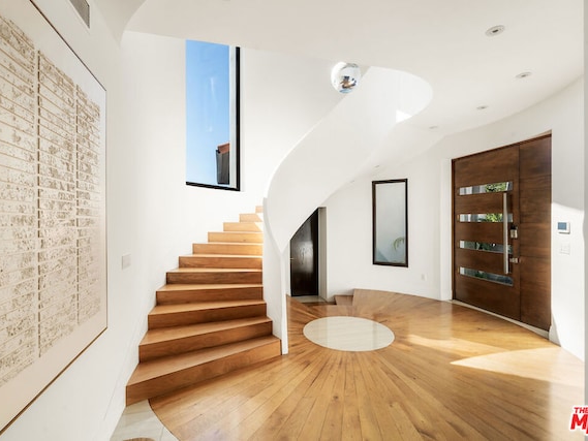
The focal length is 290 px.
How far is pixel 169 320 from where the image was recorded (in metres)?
2.84

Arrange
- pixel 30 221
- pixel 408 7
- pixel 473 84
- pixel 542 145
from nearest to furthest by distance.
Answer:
pixel 30 221 < pixel 408 7 < pixel 473 84 < pixel 542 145

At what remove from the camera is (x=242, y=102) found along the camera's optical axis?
18.3 ft

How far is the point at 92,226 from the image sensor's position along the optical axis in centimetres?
151

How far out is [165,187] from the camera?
10.9ft

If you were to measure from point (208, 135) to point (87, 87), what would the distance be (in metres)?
3.76

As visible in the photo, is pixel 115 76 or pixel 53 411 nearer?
pixel 53 411

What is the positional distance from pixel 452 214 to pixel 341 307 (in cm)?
258

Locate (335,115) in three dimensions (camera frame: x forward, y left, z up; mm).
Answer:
(3592, -508, 1307)

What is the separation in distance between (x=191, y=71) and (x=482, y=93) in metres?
4.09

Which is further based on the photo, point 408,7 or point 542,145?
point 542,145

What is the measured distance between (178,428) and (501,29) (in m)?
3.56

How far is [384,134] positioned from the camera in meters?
3.95

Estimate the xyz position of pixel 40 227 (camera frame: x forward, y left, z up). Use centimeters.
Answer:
(107, 95, -3)

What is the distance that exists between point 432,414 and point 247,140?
4893mm

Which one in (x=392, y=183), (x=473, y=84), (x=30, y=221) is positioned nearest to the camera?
(x=30, y=221)

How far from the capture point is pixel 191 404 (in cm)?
218

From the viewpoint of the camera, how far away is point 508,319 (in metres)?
4.17

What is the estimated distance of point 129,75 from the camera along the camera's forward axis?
7.42ft

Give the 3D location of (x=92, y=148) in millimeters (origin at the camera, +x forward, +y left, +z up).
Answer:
(1538, 1092, 391)

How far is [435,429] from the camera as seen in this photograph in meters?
1.97

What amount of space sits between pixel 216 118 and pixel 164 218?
2.70 m

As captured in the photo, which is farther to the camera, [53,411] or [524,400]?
[524,400]
